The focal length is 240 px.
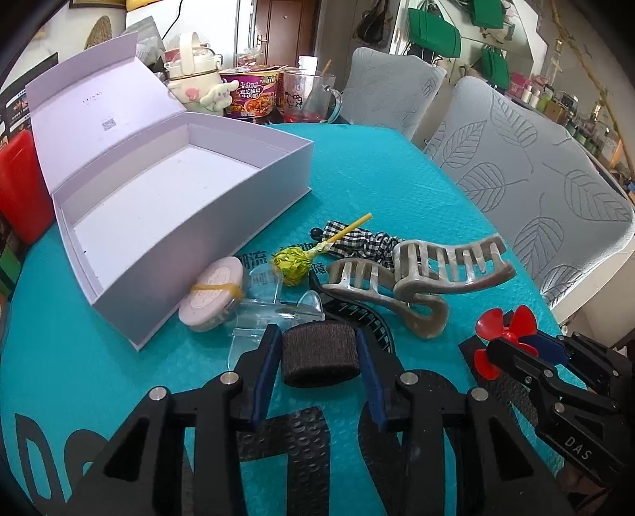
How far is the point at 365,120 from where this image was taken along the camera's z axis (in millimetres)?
665

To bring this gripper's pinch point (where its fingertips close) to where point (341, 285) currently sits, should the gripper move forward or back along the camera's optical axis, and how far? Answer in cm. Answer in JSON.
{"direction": "forward", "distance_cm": 2.2}

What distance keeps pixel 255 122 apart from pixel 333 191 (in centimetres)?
28.1

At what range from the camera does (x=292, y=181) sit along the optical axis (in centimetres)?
21.1

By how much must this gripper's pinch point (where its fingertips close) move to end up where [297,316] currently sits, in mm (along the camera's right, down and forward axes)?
(-11, -8, 5)

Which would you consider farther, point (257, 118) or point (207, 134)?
point (257, 118)

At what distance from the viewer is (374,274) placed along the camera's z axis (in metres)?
0.157

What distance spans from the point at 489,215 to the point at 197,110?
0.507 m

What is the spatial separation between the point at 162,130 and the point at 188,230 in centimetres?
23.7

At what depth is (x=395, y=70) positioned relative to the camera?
0.551 metres

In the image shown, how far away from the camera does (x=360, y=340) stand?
108mm

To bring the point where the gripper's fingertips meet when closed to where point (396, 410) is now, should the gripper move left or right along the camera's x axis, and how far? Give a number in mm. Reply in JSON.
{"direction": "right", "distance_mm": 26}

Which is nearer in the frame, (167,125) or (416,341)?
(416,341)

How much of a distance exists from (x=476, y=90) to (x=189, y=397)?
1.927 feet

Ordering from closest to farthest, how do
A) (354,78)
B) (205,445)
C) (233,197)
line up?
(205,445)
(233,197)
(354,78)

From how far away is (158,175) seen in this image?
0.800 ft

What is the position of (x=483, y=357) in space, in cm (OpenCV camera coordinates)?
(11.1, 5.9, 12.6)

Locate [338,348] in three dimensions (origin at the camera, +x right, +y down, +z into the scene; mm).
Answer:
(10, 37, 109)

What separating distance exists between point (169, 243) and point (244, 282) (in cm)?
5.2

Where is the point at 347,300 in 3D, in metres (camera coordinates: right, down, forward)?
(0.020, 0.020, 0.151)

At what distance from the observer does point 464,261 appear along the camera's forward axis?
127 millimetres

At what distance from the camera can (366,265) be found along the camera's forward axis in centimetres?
16.3

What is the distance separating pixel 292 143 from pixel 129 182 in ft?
0.719

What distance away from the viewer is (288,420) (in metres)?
0.119

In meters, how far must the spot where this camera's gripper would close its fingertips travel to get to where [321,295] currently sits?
0.031

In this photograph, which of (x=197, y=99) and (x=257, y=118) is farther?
(x=257, y=118)

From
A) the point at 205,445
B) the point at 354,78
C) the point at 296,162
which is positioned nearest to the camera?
the point at 205,445
